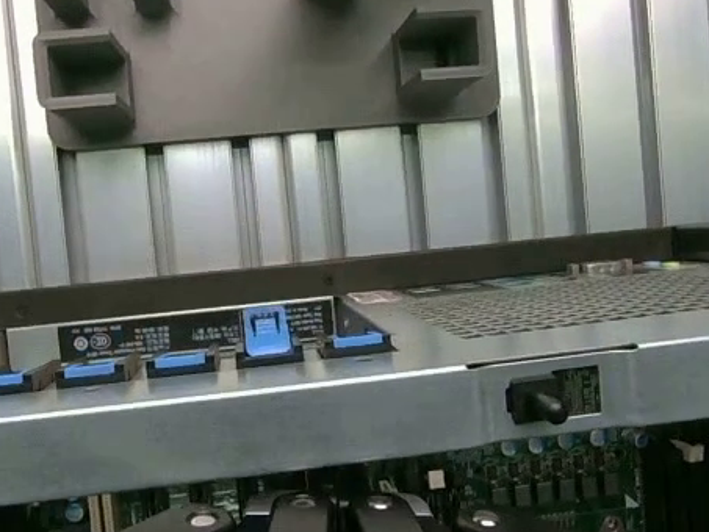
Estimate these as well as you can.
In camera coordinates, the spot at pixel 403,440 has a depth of 0.124 m.
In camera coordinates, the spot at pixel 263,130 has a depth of 0.281 m.
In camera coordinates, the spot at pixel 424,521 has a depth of 0.107 m.
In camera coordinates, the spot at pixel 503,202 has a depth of 0.303 m.
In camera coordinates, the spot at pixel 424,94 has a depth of 0.284 m.
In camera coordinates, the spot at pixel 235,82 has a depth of 0.278 m.
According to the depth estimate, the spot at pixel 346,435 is 0.122 m from the camera.
